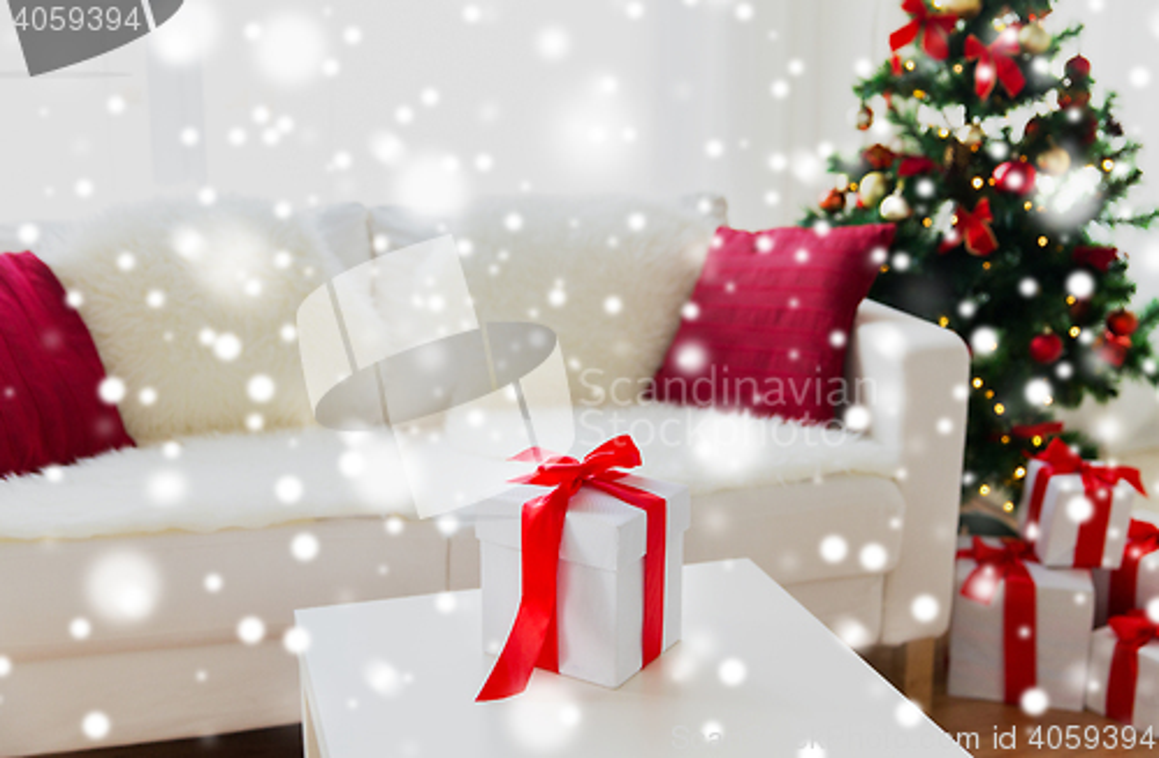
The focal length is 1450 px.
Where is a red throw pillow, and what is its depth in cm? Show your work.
Pixel: (773, 321)
Edges: (682, 404), (891, 226)
Size in pixels = √((891 − 682)² + (404 − 226)²) = 275 px
Physical size ≈ 46.2 cm
Depth = focal length × physical size ÷ size in pixels = 1450 × 46.2 ÷ 275 = 243.6 cm
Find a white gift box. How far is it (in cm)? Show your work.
Pixel: (587, 576)
Edges: (483, 566), (680, 585)
Size in pixels = √((680 − 483)² + (585 − 566)²) = 198 px
Physical size ≈ 20.9 cm
Depth = focal length × physical size ÷ size in pixels = 1450 × 20.9 ÷ 198 = 153.1 cm
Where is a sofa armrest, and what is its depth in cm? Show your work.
Pixel: (926, 455)
Edges: (905, 314), (928, 636)
Size in pixels = √((928 − 905)² + (636 − 314)²) = 323 px
Physical size ≈ 50.4 cm
Depth = focal length × physical size ÷ size in pixels = 1450 × 50.4 ÷ 323 = 226.3 cm
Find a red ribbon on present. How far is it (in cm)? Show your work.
Pixel: (545, 557)
Edges: (518, 694), (624, 434)
Size in pixels = √((624 − 518)² + (694 − 434)²) = 281 px
Physical size ≈ 29.4 cm
Depth = focal length × physical size ÷ size in pixels = 1450 × 29.4 ÷ 281 = 151.7 cm
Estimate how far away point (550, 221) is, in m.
2.595
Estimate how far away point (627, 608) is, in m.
1.534
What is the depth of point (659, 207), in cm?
265.2
